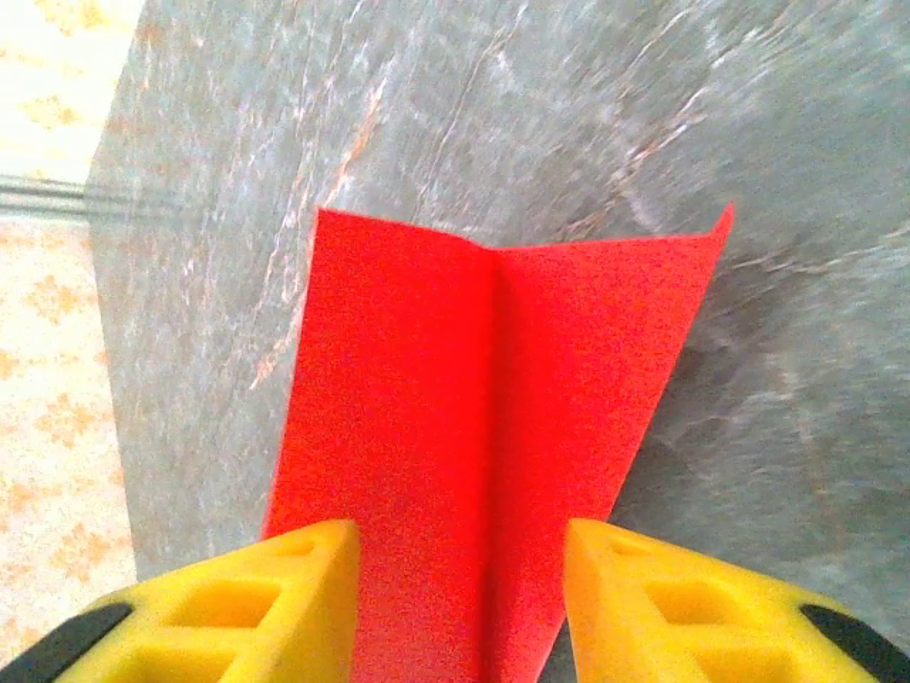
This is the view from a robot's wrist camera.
Q1. Is the paper at <469, 413> positioned less than 10 cm from the arm's fingertips? (yes/no)
A1. Yes

